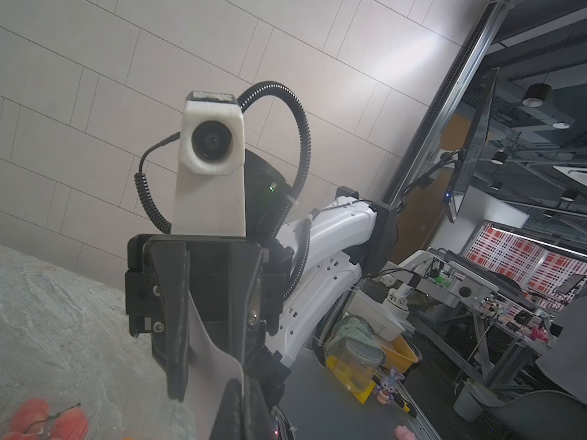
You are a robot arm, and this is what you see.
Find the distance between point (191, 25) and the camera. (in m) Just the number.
0.57
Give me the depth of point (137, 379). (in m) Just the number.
0.42
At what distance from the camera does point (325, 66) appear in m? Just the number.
0.66
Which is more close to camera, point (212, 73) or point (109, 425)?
point (109, 425)
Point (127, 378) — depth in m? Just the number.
0.41
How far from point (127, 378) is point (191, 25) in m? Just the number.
0.66
